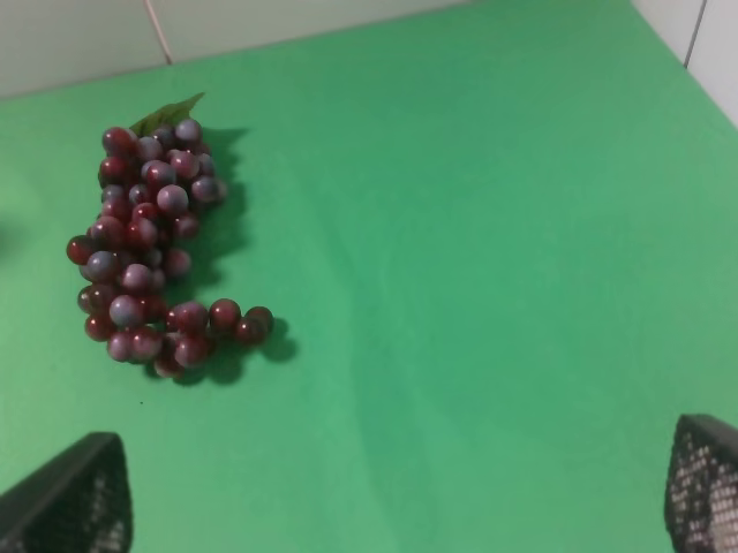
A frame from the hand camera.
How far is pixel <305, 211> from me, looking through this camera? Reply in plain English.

Roughly 492 mm from the viewpoint.

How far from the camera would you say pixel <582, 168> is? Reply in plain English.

The camera is 488 mm from pixel <582, 168>.

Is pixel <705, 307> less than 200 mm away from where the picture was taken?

no

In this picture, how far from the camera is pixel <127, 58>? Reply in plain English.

Maybe 604 mm.

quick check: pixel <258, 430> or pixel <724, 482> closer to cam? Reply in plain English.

I'd say pixel <724, 482>.

